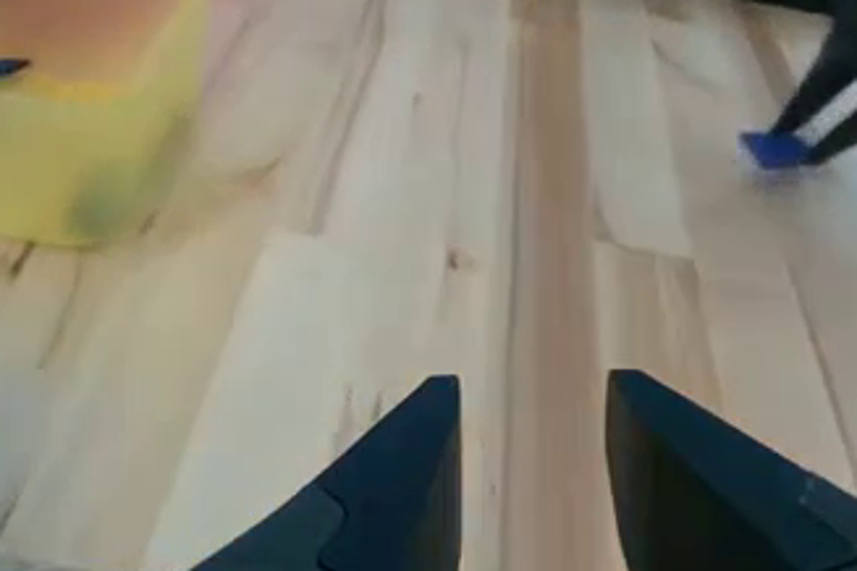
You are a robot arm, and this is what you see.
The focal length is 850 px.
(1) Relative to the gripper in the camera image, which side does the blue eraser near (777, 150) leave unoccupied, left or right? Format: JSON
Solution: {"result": "left"}
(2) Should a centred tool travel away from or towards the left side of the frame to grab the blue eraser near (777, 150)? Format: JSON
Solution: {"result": "away from"}
